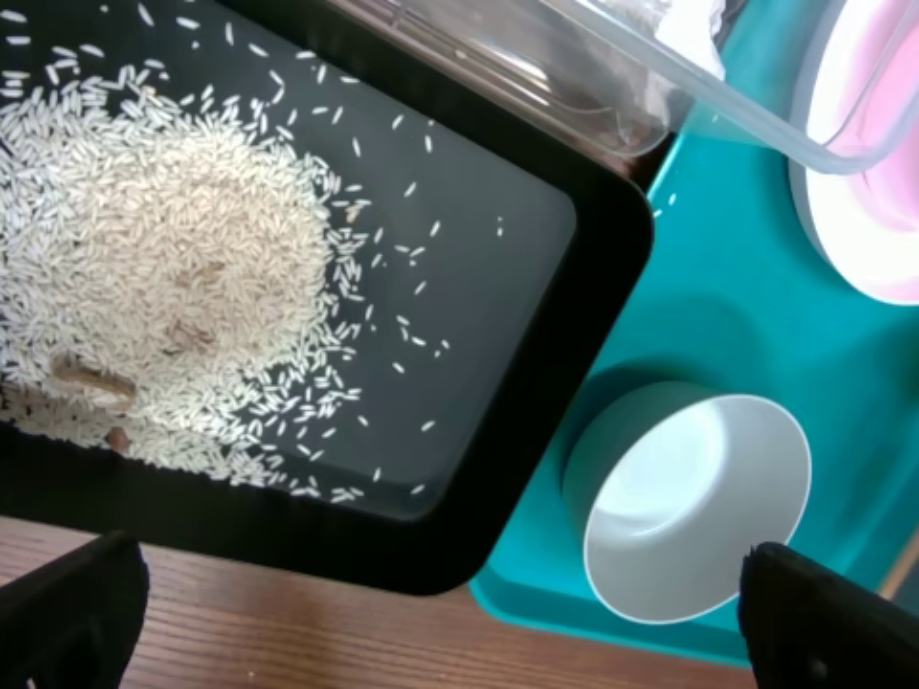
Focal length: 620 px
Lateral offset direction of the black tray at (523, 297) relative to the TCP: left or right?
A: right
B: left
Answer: A
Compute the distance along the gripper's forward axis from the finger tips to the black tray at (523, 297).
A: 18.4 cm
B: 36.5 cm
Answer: A
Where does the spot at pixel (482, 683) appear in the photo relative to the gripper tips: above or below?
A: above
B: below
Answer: B
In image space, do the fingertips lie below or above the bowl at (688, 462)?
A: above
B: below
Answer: B
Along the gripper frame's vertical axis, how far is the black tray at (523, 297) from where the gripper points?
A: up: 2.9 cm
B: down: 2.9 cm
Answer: B
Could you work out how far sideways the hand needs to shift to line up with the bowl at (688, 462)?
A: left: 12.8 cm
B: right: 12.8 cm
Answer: B
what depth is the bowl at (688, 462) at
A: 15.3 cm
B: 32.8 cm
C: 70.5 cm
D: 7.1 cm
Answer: B
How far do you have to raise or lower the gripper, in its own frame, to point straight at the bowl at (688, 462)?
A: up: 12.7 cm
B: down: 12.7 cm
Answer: B
